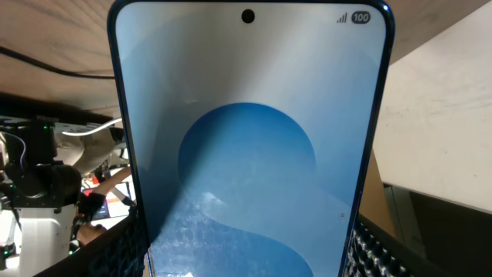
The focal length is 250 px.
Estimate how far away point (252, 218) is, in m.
0.090
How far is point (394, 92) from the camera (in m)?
0.685
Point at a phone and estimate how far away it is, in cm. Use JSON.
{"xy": [250, 77], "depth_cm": 7.4}
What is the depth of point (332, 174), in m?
0.083
